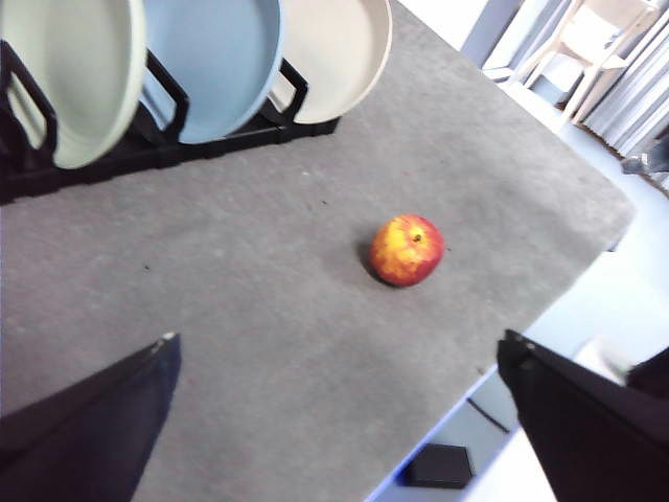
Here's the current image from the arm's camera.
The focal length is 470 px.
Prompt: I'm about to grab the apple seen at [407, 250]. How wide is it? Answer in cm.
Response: 7.8 centimetres.

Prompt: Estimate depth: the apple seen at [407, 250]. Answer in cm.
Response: 46.4 centimetres.

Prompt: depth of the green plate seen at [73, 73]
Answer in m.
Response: 0.419 metres.

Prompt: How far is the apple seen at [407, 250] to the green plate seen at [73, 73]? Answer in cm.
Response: 34.0 centimetres.

